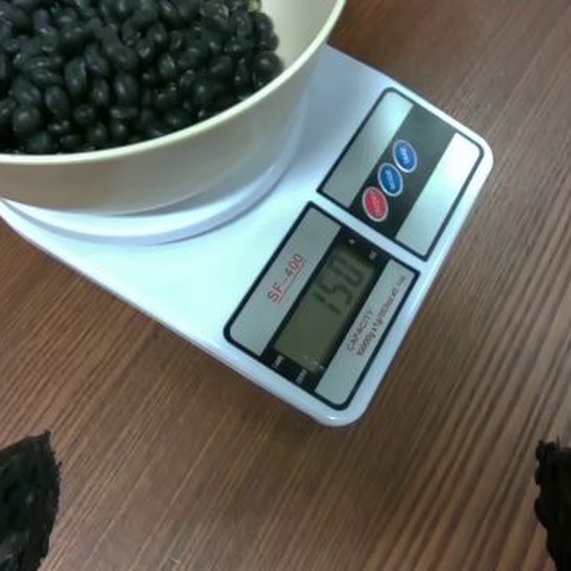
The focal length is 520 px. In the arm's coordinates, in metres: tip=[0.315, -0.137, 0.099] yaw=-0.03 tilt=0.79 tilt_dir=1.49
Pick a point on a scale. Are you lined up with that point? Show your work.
Scale: pixel (368, 302)
Spot straight below the gripper: (291, 468)
Gap right in the image ≈ 0.030 m
Gap up in the image ≈ 0.065 m
Image right, in the arm's axes = (cos(yaw), sin(yaw)) = (cos(-0.03), sin(-0.03)) = (1.000, -0.030)
Image up, in the arm's axes = (-sin(yaw), cos(yaw)) = (0.030, 1.000)
Move = gap right * image right + gap up * image up = 0.030 * (1.000, -0.030) + 0.065 * (0.030, 1.000) = (0.032, 0.064) m
New position = tip + move = (0.315, -0.137) + (0.032, 0.064) = (0.347, -0.073) m
Distance to move = sqrt(0.032^2 + 0.064^2) = 0.072 m
Lined up (within 0.02 m)? 0.072 >= 0.02, so no
